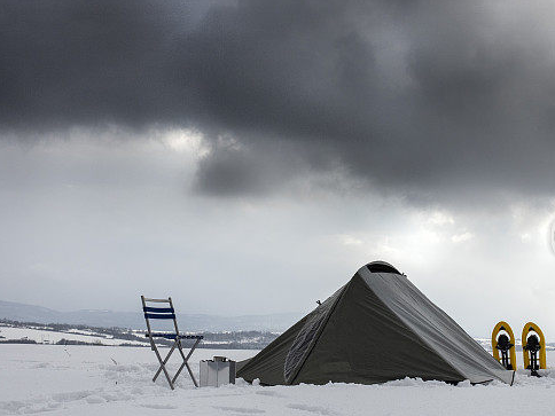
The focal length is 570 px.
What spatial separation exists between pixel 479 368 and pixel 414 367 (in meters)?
1.19

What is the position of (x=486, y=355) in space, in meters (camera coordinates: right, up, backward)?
(3.18, -2.26, -8.35)

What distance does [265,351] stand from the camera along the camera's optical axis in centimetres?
895

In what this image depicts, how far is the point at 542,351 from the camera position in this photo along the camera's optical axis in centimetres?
939

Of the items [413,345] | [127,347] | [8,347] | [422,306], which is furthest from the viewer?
[127,347]

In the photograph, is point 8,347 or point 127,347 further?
point 127,347

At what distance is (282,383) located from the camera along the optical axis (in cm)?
756

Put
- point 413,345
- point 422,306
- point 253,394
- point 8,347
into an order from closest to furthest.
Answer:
point 253,394
point 413,345
point 422,306
point 8,347

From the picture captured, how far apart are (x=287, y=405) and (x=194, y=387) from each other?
2393 mm

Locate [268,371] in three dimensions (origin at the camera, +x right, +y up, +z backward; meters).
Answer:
(-0.12, -2.36, -8.20)

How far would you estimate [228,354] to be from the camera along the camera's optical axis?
57.2 ft

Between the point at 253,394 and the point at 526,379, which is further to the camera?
the point at 526,379

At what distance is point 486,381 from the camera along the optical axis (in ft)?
22.7

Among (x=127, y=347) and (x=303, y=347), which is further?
(x=127, y=347)

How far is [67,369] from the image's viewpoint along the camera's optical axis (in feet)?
32.9

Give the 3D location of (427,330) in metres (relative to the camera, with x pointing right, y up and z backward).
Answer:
(2.06, -1.70, -7.67)

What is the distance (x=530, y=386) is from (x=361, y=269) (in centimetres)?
272

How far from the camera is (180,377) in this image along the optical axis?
30.6ft

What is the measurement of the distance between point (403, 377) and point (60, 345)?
66.6 ft

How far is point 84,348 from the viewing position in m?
20.3

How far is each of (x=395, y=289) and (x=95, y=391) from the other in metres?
4.20

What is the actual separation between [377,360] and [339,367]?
0.50m

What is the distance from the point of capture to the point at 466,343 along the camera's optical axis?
8.33 metres
